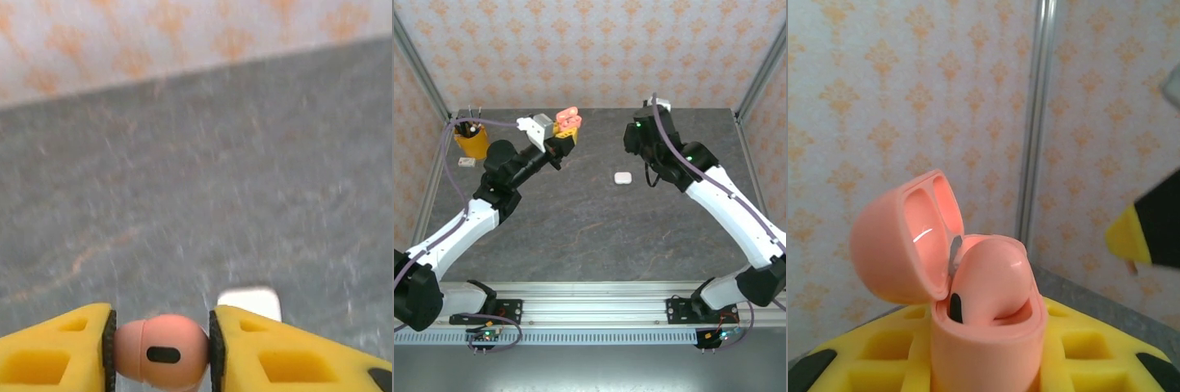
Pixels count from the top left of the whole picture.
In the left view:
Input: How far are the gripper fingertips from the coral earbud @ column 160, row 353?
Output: ~10 millimetres
